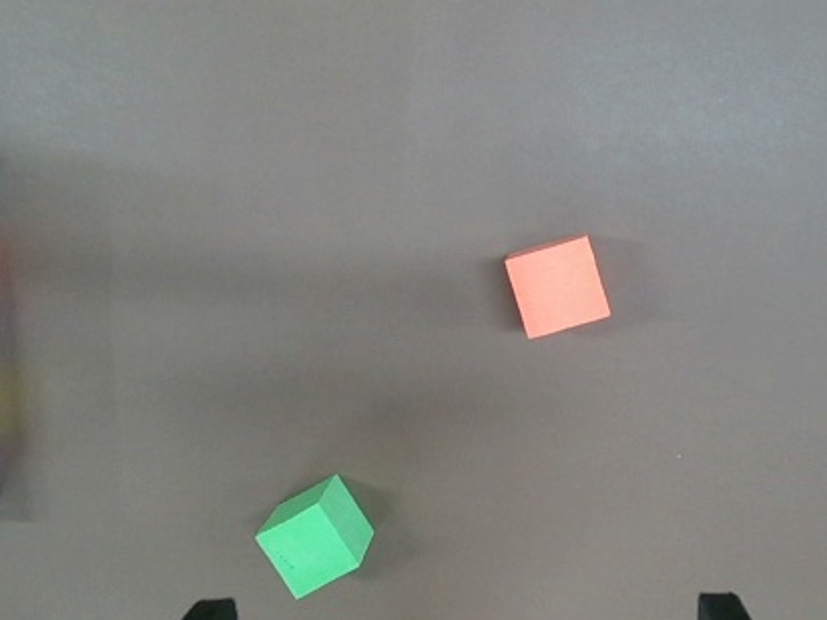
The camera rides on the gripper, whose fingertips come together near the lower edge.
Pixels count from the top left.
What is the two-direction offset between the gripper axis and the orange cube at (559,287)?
1.7 in to the right; 1.6 in up.

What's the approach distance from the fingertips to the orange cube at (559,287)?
Roughly 15.8 in.

